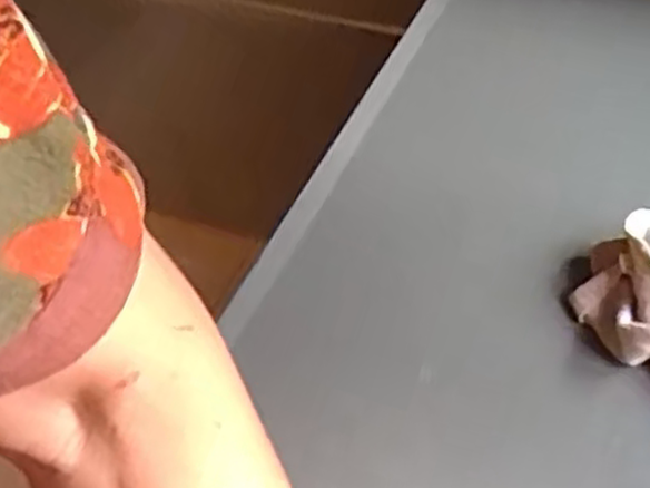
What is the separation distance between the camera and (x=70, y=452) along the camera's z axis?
0.265 m

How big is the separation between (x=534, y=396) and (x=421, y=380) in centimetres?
6.5

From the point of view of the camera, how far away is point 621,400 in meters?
0.415

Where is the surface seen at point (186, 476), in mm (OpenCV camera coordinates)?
(-42, 71, 256)

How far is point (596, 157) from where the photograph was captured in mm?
915

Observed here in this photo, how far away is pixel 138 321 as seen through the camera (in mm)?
255

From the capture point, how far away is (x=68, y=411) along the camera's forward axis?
0.262 metres

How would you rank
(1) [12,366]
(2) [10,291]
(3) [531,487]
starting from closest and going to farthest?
(2) [10,291] < (1) [12,366] < (3) [531,487]

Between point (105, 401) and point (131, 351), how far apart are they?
1.7 cm

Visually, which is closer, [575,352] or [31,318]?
[31,318]

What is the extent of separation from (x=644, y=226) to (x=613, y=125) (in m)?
0.504

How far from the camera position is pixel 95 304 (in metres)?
0.238

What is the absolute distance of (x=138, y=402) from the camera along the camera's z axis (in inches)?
10.05

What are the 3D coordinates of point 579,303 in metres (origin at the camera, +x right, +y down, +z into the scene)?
(0.137, 0.032, 0.436)

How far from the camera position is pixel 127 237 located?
24.9 cm

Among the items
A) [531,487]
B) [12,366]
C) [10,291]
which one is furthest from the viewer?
[531,487]

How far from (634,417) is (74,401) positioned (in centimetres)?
27.8

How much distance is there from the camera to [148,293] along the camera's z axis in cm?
25.9

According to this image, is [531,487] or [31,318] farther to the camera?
[531,487]

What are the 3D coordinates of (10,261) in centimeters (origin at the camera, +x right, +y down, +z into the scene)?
(-7.4, 0.4, 20.7)

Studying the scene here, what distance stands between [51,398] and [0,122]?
0.088 meters

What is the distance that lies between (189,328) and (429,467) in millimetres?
203
